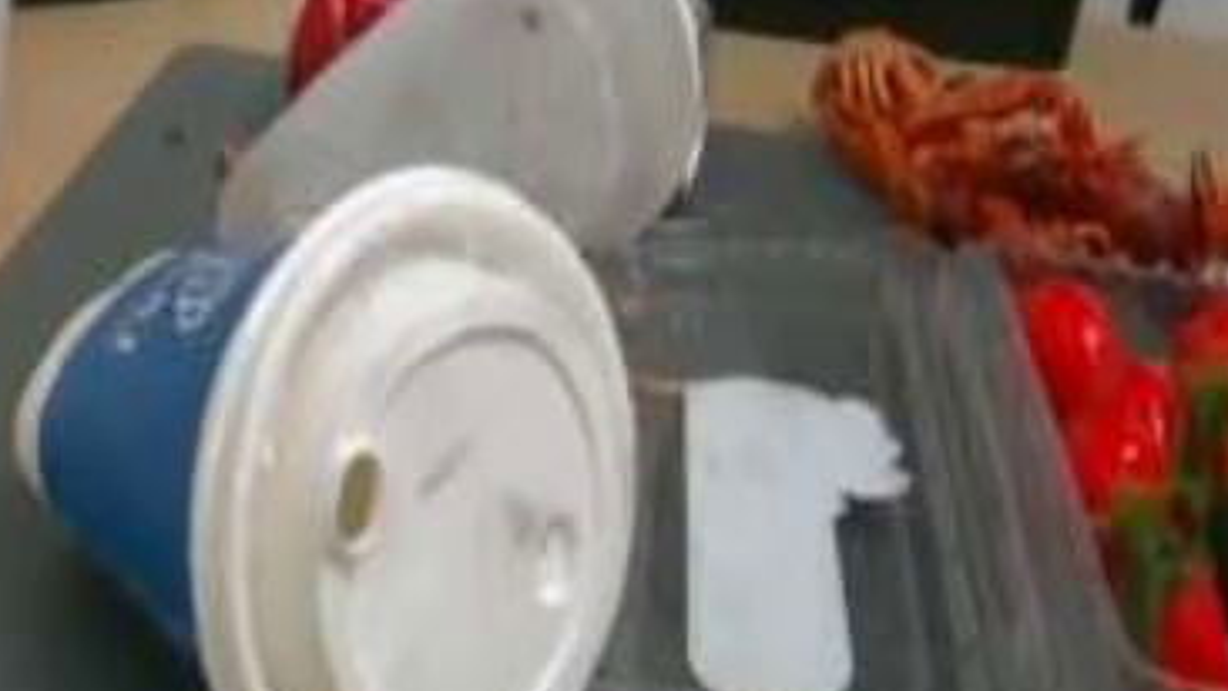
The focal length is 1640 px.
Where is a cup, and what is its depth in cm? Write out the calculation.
Position in the image: (538, 65)
Opposite edges: (377, 28), (623, 246)
Size in pixels = sqrt((623 - 377)^2 + (246 - 28)^2) = 329 px
Real size ≈ 8.8 cm
Depth = focal length * real size / size in pixels = 1640 * 8.8 / 329 = 43.9 cm
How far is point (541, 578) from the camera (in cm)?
28.0
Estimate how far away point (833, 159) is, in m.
0.591
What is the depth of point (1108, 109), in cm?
68.8
